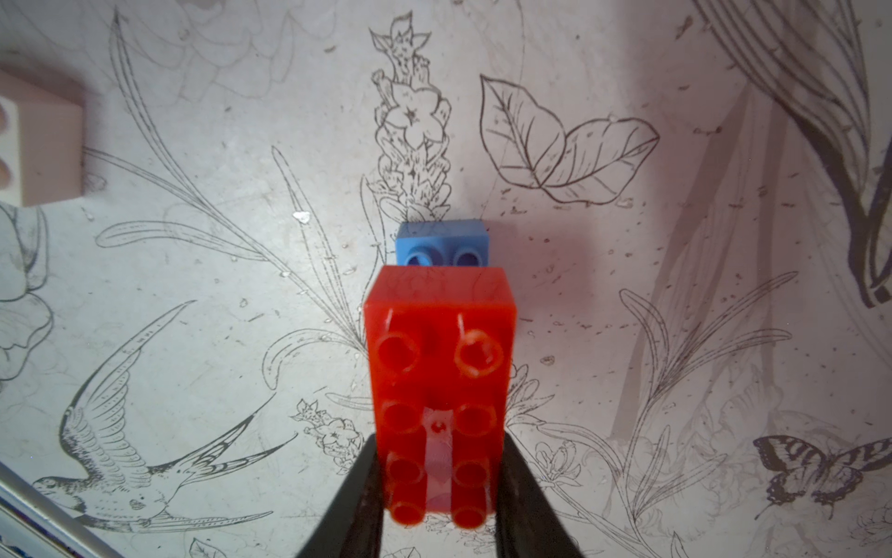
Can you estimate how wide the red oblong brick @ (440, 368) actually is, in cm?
3.0 centimetres

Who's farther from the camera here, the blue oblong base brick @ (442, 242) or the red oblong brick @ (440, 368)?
the blue oblong base brick

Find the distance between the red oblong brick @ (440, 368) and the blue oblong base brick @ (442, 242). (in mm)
48 millimetres

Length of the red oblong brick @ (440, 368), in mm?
60 millimetres

